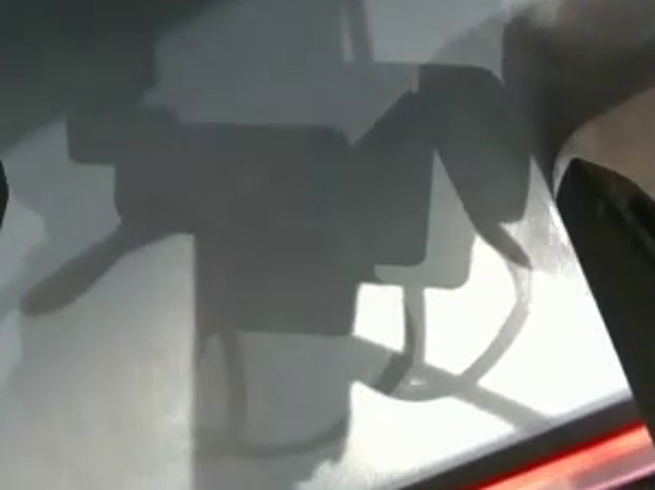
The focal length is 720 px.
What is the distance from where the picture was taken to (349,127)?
0.581 feet

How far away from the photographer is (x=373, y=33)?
17.3 cm

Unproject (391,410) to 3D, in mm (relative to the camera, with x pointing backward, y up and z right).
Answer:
(-192, -43, 15)

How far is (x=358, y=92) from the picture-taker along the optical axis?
0.576 ft

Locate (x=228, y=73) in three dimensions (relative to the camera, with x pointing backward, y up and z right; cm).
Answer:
(-17.4, 4.2, -2.5)

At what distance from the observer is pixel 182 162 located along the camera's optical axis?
17.8 centimetres

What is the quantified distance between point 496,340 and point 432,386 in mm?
20

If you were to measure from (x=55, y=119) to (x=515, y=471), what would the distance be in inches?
5.99

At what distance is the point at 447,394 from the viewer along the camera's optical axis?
0.630 feet

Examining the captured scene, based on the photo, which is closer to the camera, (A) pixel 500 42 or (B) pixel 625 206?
(B) pixel 625 206

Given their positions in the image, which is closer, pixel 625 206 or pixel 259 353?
pixel 625 206

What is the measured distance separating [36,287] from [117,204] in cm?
3.2

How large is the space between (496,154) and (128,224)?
3.68 inches

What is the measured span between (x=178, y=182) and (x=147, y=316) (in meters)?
0.036

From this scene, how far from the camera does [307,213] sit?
18.1 centimetres

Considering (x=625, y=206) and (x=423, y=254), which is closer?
(x=625, y=206)

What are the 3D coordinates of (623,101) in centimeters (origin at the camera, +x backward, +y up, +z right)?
(-17.9, 3.4, 6.9)

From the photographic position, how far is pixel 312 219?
0.181 meters

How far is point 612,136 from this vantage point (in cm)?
17.2

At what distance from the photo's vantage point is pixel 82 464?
0.192 metres
